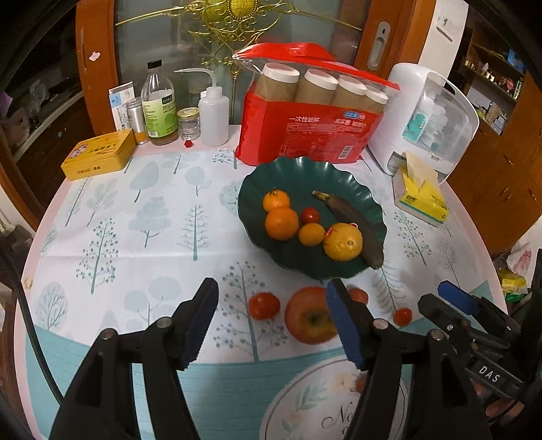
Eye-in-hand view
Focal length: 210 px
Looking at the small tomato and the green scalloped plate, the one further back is the green scalloped plate.
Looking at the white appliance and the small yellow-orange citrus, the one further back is the white appliance.
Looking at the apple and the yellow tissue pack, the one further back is the yellow tissue pack.
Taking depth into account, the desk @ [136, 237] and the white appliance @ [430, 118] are 640 millimeters apart.
